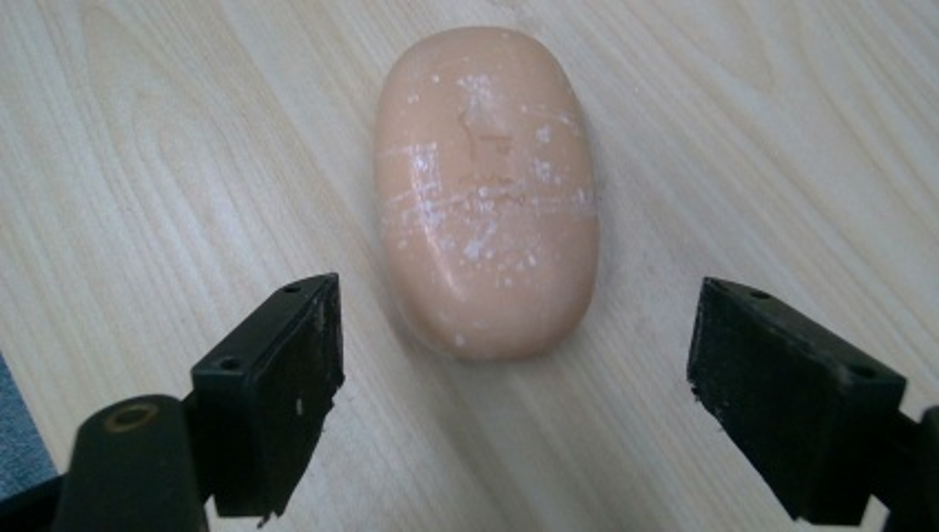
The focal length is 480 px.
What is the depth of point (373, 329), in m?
0.14
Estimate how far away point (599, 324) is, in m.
0.14
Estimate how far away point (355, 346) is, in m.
0.14
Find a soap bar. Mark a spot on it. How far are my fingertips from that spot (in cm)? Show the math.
Where the fingertips would meet: at (506, 302), depth ≈ 11.2 cm
Soap bar: at (488, 189), depth ≈ 11.6 cm
Forward = object depth - fingertip depth = 11.6 - 11.2 = 0.4 cm
Right of the fingertips ≈ -0.4 cm
Down from the fingertips ≈ -2.7 cm
Total distance = √(forward² + right² + down²) = √(0.4² + (-0.4)² + (-2.7)²) = 2.8 cm
